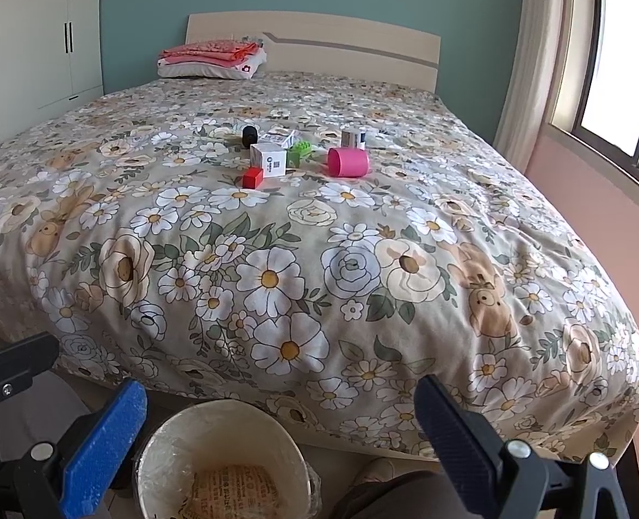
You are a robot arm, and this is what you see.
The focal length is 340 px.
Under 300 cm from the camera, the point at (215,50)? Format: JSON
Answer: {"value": true}
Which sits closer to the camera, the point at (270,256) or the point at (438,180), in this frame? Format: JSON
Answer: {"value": "point at (270,256)"}
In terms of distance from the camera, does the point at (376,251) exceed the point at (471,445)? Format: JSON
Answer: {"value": true}
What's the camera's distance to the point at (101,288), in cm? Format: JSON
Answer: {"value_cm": 34.6}
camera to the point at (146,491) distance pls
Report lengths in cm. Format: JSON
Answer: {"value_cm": 33.6}
